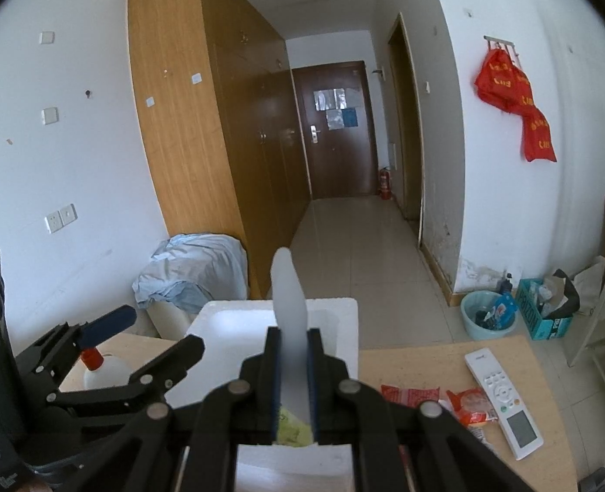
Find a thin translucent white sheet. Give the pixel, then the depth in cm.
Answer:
[290,319], 12.1 cm

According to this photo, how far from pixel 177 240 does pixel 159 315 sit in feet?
1.73

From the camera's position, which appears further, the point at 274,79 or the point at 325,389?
the point at 274,79

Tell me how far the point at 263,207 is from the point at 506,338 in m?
1.80

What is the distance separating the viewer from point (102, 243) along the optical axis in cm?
113.1

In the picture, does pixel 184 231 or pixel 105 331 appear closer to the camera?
pixel 105 331

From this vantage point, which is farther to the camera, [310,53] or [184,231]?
[310,53]

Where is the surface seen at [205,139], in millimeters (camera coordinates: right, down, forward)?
(-548, -621, 1383)

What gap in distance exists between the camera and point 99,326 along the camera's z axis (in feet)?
0.50

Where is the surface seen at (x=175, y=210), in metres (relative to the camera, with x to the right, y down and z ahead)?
(-0.835, -0.249, 1.615)

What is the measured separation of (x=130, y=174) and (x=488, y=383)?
1789 millimetres

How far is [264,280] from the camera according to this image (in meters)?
1.88

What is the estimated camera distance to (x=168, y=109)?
131.5 centimetres

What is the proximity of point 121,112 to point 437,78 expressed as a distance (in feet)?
6.16

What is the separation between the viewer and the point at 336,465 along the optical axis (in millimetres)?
116

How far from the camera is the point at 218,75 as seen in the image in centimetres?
127.8

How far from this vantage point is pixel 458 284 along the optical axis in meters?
1.39

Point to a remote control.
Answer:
[506, 402]

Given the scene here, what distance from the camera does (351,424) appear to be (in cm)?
6.4
